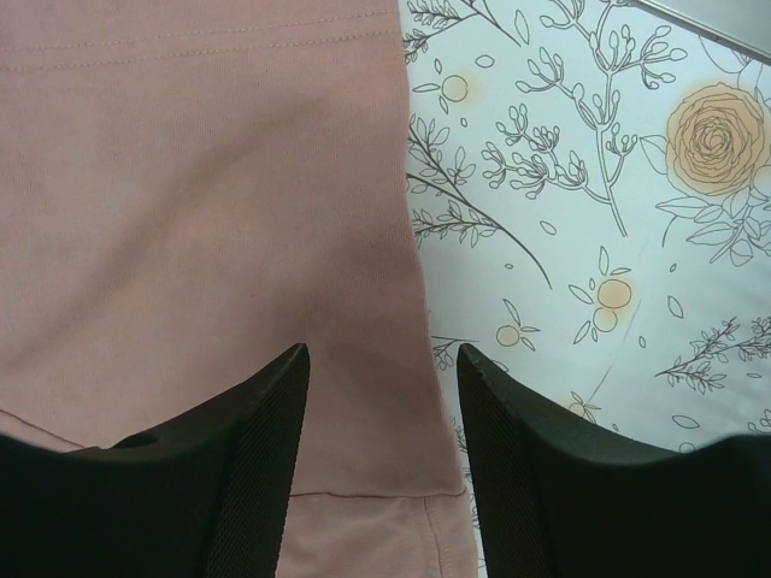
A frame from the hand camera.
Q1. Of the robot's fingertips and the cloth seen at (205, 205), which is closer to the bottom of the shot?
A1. The robot's fingertips.

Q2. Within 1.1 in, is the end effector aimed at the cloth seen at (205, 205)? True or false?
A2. False.

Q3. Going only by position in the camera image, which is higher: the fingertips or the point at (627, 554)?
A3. The fingertips.

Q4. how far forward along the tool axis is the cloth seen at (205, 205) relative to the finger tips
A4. 4.8 cm.

